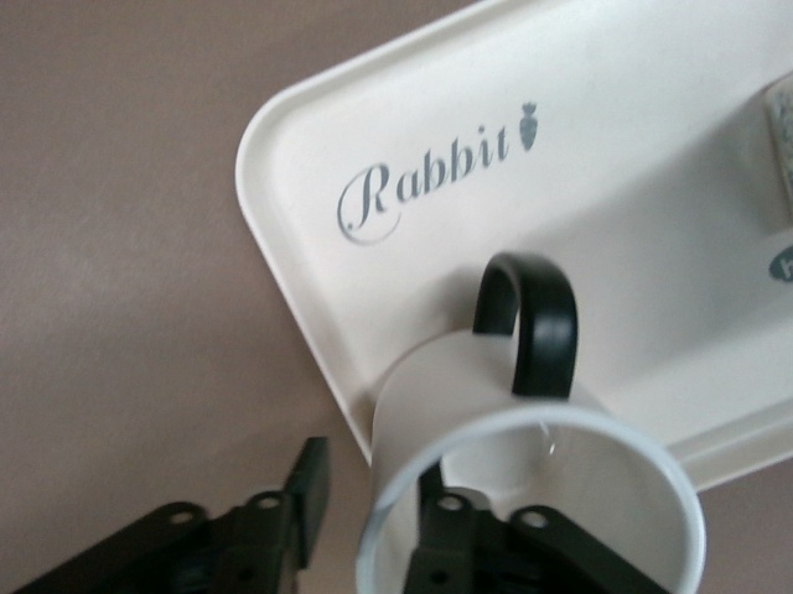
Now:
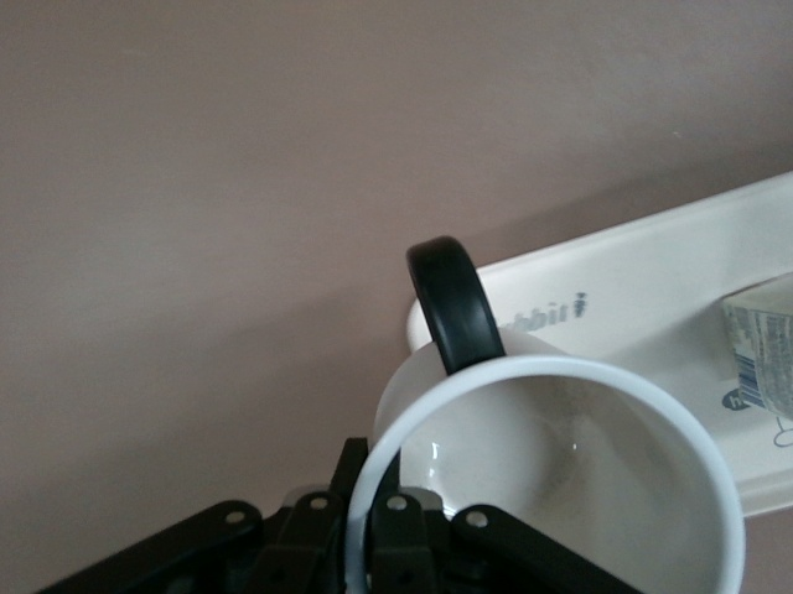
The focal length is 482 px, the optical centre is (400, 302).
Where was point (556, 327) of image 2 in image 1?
[495, 171]
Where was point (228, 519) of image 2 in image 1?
on the gripper
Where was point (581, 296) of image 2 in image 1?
[531, 110]
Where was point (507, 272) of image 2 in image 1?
[399, 79]
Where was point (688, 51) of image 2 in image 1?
out of view
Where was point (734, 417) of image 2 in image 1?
[787, 295]
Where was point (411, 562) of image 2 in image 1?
on the gripper
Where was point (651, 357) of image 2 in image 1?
[655, 206]
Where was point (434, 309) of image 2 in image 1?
moved
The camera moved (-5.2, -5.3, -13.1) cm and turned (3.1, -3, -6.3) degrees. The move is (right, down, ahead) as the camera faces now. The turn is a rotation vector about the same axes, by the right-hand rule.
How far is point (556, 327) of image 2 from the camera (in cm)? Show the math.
Same point in image 1: (495, 171)
Lens distortion: small
Without the rotation = (495, 171) rotated by (-3.1, 3, 6.3) degrees = (533, 210)
Shift in y = 210 - 327 = -117 px
Pixels from centre = 210 - 302 = -92 px
Depth = (focal length * move down - pixels from centre * move ahead) / shift = (482 * (-5.3) - (-92) * (-13.1)) / (-117) = (-2554.6 - 1205.2) / (-117) = -3759.8 / (-117) = 32.1 cm
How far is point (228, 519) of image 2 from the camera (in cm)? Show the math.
Same point in image 1: it moves with the camera, so can't triangulate
Estimated depth ≈ 10.9 cm
